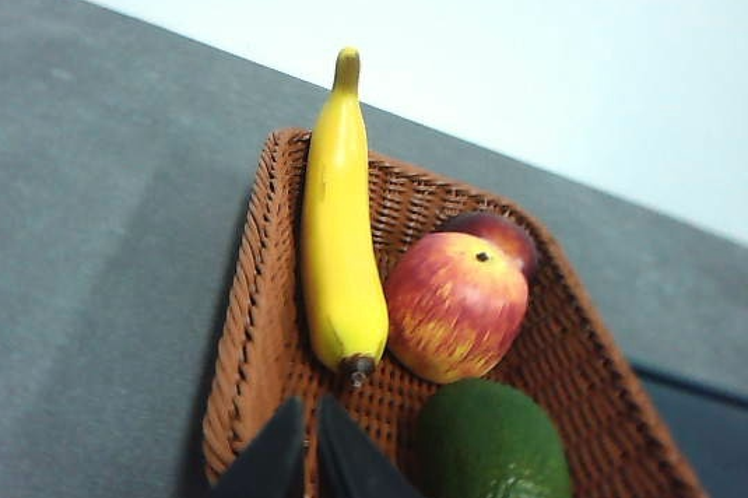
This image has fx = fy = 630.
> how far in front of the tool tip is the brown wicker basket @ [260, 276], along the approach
approx. 13 centimeters
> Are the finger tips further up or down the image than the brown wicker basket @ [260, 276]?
down
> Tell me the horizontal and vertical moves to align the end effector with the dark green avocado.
6 centimeters to the right / 8 centimeters down
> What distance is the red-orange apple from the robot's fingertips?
approx. 19 centimeters
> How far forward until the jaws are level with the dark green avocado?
approx. 8 centimeters
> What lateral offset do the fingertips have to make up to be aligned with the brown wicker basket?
2 centimeters to the left
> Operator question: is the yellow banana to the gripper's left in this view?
no
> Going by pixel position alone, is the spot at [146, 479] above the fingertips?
no
